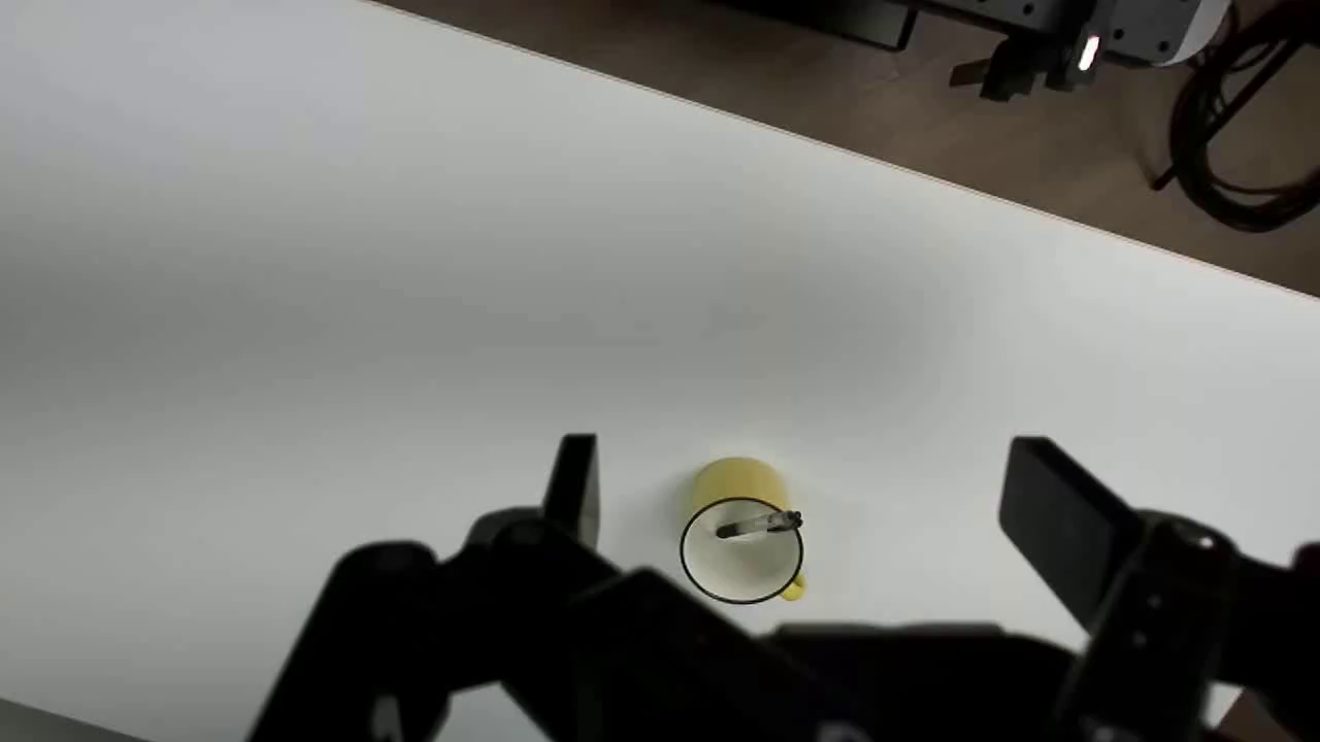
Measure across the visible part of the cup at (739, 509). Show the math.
True span ≈ 11.8 cm
Endpoints: (738, 457), (743, 603)
Span in pixels = sqrt((743 - 738)^2 + (603 - 457)^2) = 146 px
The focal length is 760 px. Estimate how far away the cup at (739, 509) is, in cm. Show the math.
Distance = focal length * true span / span in pixels = 760 * 11.8 / 146 = 61.4 cm
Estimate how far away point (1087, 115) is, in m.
1.311
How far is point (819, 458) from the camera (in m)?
0.653
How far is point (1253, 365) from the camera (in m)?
0.599
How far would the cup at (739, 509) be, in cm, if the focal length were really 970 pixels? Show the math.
Distance = focal length * true span / span in pixels = 970 * 11.8 / 146 = 78.4 cm
